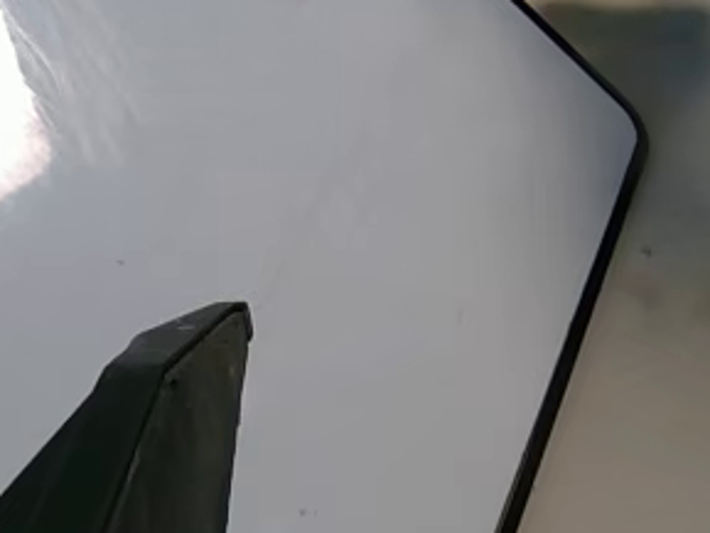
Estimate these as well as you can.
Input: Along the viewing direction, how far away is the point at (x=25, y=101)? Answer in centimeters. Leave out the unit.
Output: 19.2
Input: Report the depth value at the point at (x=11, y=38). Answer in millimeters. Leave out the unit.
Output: 198
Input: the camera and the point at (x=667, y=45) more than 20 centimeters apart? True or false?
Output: True
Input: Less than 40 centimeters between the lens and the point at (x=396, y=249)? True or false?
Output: True
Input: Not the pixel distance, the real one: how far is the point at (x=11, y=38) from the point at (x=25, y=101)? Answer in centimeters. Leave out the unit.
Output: 1.5
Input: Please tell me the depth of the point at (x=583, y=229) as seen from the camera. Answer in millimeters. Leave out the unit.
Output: 276
